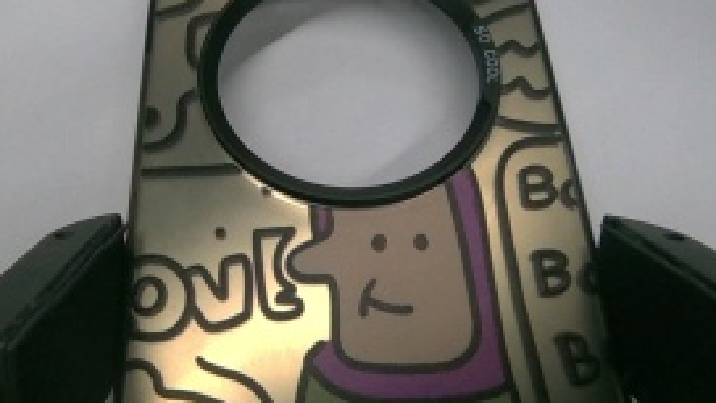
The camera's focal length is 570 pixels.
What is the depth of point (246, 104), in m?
0.118
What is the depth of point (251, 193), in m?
0.090
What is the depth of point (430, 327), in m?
0.082
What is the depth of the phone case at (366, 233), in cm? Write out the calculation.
True span ≈ 7.0 cm
Edges: (130, 233), (588, 233)
Span in pixels = 588 - 130 = 458 px
Depth = focal length * true span / span in pixels = 570 * 7.0 / 458 = 8.7 cm
